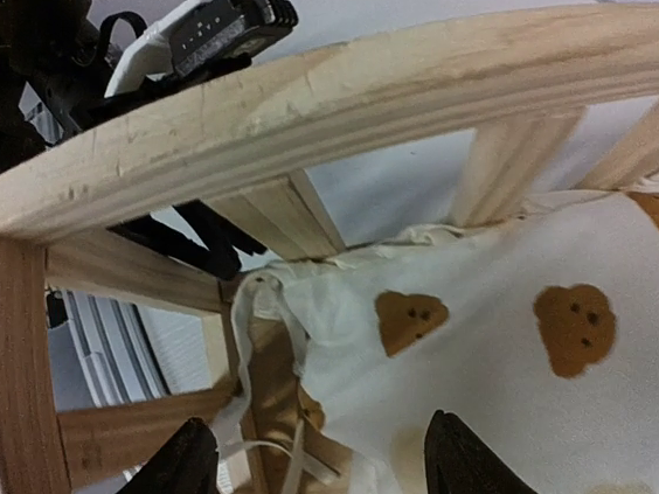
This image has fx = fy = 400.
depth at point column 251, row 23: 5.2 in
Euclidean distance point column 251, row 23 to the top rail at column 305, row 95: 3.2 in
Euclidean point column 448, row 432–point column 285, row 457: 7.4 in
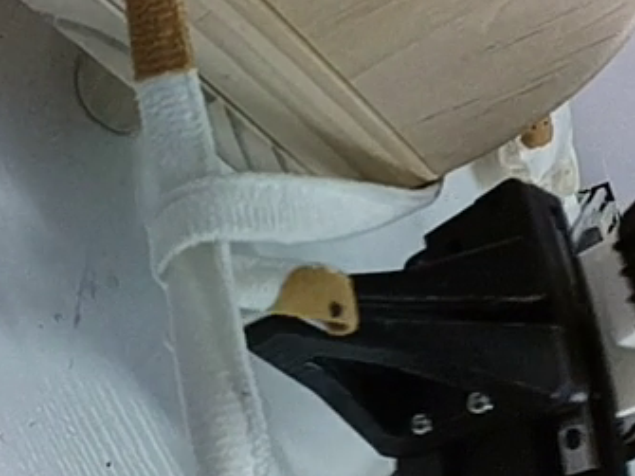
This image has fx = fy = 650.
depth at point column 571, row 418: 6.5 in
Euclidean distance point column 173, row 220 to point column 571, row 418: 5.1 in
Euclidean point column 476, row 471–point column 171, row 164: 5.5 in
